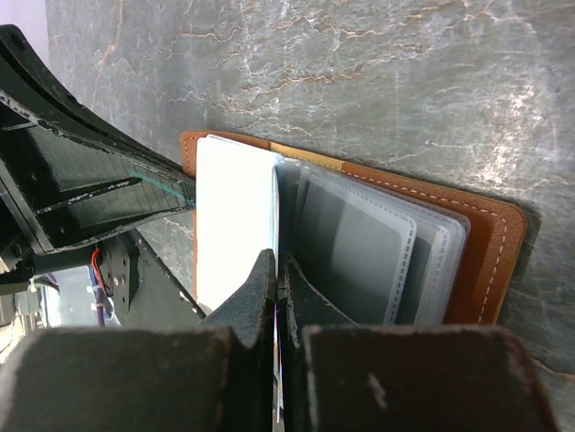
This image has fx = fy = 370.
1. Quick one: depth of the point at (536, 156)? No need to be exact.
0.09 meters
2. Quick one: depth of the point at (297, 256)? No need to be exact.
0.16 meters
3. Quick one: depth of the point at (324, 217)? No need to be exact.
0.14 meters
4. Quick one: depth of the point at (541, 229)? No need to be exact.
0.09 meters
